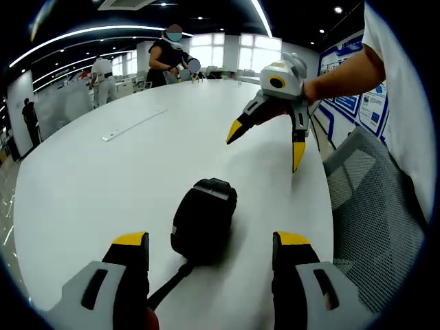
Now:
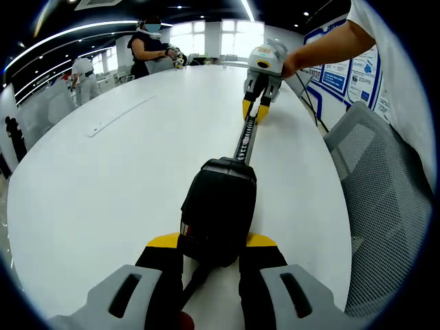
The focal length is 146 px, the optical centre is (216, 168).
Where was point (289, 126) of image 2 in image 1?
[290, 149]
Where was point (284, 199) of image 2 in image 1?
[270, 217]
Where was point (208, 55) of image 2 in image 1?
[226, 68]
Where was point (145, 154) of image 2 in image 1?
[155, 165]
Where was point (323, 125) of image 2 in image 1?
[333, 146]
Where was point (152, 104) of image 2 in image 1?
[166, 117]
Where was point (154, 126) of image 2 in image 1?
[165, 140]
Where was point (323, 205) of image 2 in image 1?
[308, 226]
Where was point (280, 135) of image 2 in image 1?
[279, 158]
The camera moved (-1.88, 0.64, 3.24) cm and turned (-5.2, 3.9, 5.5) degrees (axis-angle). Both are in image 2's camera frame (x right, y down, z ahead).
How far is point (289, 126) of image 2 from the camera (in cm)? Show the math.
Same point in image 1: (290, 149)
Lens distortion: too large to triangulate
Depth by eye ≈ 33.4 cm
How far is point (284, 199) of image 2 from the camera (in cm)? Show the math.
Same point in image 1: (270, 217)
Lens distortion: too large to triangulate
Depth by eye ≈ 17.9 cm
